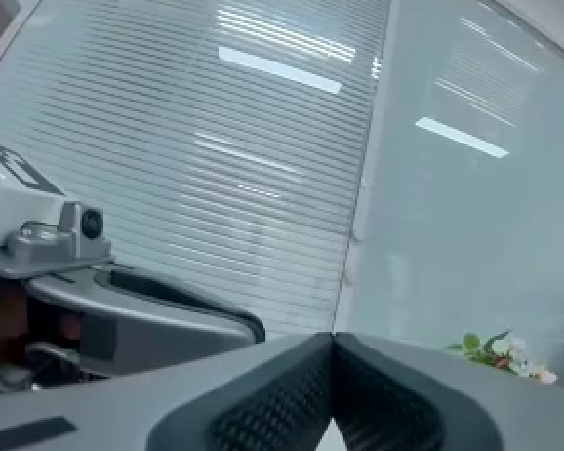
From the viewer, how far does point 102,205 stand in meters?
0.633

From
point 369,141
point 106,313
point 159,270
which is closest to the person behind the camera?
point 106,313

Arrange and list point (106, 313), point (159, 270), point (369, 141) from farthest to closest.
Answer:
1. point (369, 141)
2. point (159, 270)
3. point (106, 313)

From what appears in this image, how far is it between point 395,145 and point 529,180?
549 mm

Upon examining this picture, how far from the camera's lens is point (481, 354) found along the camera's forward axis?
538 mm

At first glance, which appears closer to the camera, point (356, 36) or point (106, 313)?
point (106, 313)

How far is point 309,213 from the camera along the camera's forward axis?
68.0 cm

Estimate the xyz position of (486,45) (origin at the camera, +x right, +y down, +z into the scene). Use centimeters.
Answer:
(78.5, -70.3, 83.9)

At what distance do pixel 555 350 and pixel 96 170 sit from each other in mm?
1461

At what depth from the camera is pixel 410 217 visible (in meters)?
0.707

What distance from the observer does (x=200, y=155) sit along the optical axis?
67.0 centimetres

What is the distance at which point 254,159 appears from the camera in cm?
68.3

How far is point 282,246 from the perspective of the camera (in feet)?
2.182

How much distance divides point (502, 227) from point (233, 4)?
1.061 meters

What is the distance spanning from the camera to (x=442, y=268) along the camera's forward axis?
0.700 m

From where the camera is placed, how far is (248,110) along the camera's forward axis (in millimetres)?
695

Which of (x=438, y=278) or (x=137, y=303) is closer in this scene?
(x=137, y=303)

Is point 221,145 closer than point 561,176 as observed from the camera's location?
Yes

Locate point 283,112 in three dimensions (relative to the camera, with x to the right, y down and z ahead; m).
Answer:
(-0.001, -0.282, 0.705)

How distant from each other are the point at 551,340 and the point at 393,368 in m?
1.131

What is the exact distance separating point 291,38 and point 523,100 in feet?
3.010

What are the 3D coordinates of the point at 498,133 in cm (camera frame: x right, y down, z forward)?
(72.1, -30.0, 78.3)

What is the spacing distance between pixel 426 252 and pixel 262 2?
0.864m
